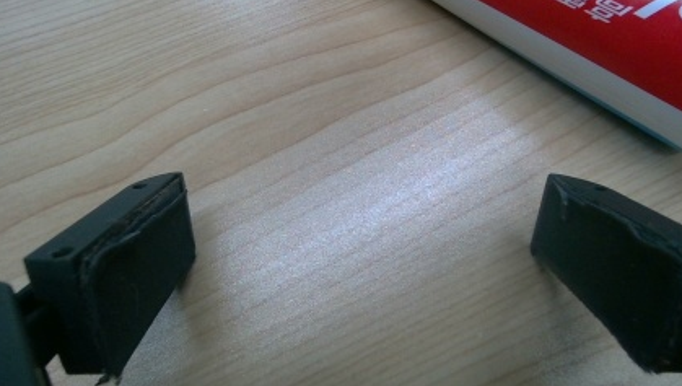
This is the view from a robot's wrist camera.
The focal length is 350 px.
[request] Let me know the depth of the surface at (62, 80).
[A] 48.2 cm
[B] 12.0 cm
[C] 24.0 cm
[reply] B
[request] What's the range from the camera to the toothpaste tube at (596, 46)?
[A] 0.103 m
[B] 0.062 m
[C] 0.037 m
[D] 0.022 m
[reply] A
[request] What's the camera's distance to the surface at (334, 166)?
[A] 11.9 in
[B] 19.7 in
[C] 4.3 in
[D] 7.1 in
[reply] C
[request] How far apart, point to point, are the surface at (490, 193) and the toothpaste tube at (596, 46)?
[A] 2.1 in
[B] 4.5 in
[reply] A
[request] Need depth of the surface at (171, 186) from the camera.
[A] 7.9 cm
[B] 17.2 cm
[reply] A
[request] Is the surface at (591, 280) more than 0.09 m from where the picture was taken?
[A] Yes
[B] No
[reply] B
